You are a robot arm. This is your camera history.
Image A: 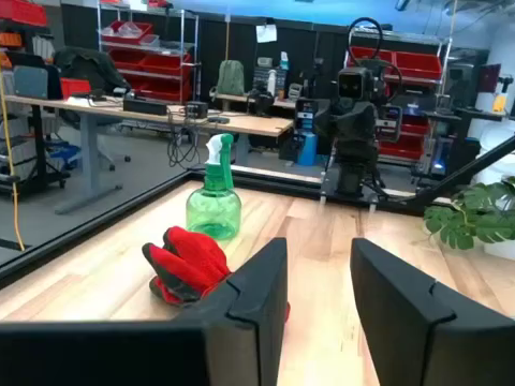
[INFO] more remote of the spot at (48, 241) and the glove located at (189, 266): spot at (48, 241)
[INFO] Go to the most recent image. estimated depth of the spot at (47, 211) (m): 2.632
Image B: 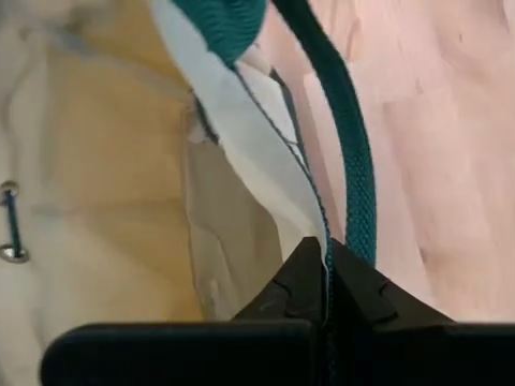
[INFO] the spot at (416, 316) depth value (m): 0.058
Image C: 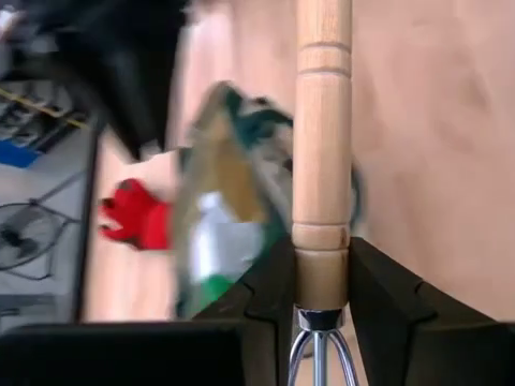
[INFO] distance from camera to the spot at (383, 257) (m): 0.086
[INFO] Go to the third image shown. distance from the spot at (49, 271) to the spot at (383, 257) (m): 3.208
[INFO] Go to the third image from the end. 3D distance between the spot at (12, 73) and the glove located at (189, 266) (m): 2.747
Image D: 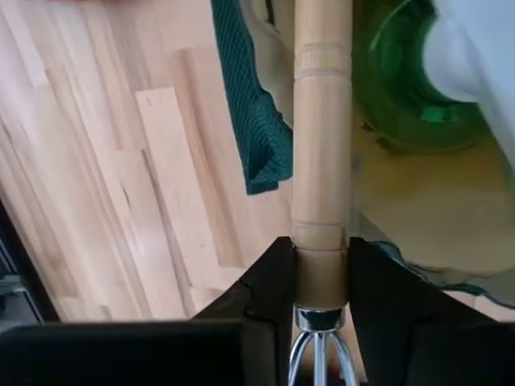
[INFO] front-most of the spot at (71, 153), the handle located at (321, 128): handle located at (321, 128)
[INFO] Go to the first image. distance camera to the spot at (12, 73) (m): 2.460
